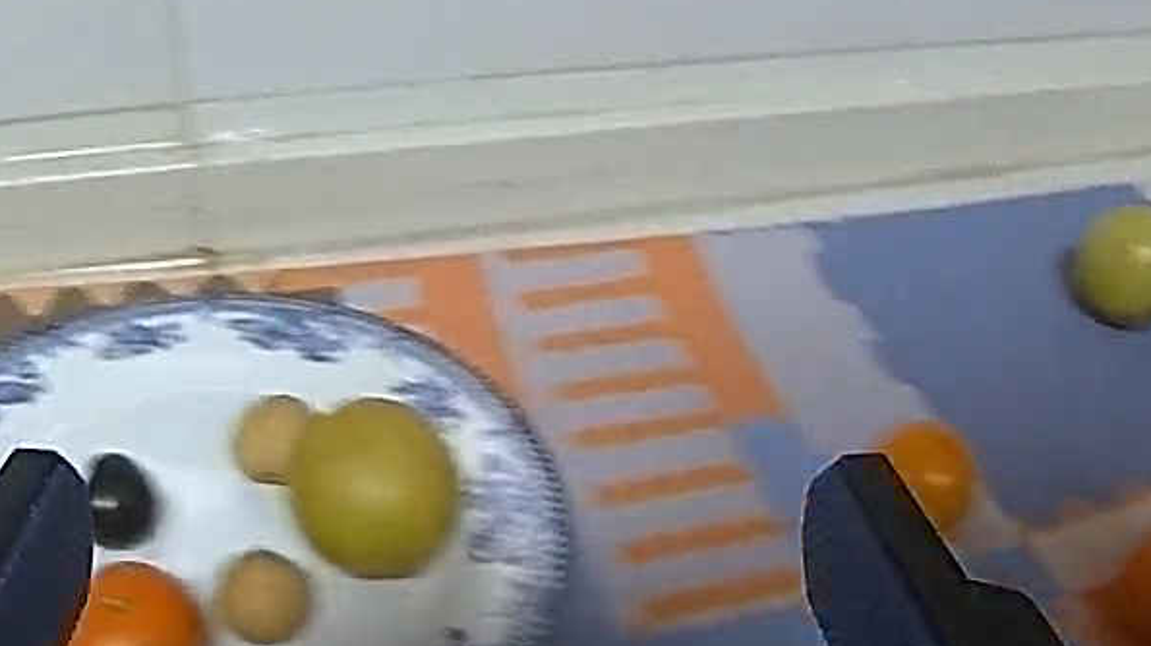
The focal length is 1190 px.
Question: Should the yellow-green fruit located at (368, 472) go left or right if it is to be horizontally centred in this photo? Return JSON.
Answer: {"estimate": "right"}

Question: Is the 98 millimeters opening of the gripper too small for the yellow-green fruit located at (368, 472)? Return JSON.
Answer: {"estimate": false}

